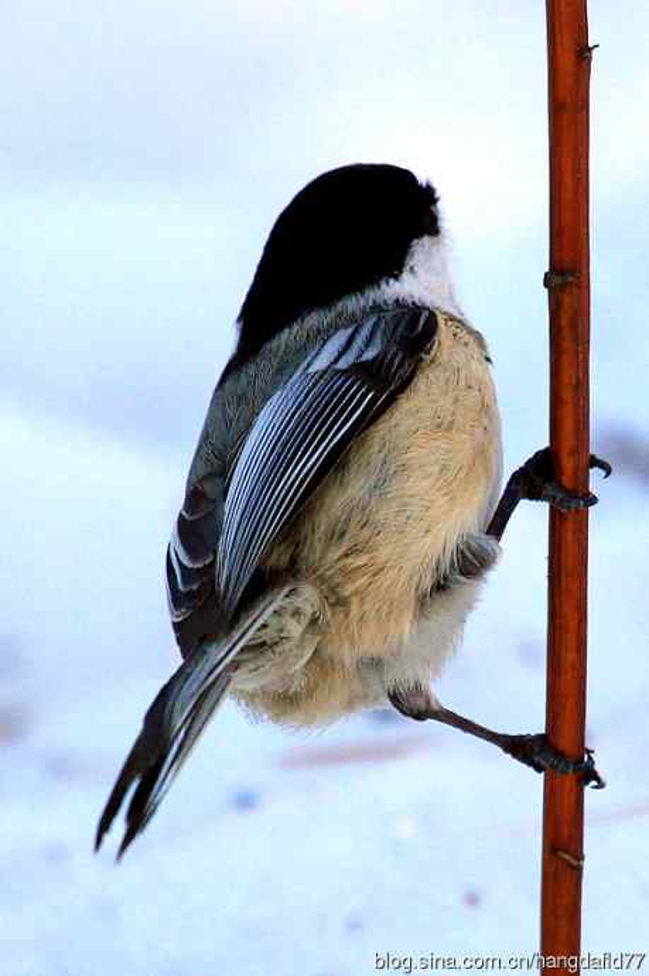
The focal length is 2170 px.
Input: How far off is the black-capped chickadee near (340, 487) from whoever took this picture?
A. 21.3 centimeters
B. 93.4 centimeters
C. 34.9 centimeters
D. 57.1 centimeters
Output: C
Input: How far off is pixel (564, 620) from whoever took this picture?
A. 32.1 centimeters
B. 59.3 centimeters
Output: A
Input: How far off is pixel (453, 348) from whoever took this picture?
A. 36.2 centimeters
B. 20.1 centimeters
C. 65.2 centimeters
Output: A
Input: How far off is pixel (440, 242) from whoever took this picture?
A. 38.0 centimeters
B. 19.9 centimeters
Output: A
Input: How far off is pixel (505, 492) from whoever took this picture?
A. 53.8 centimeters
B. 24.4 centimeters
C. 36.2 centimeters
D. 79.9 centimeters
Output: C
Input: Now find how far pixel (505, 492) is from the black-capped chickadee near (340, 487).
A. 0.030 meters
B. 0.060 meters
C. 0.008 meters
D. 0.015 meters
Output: A
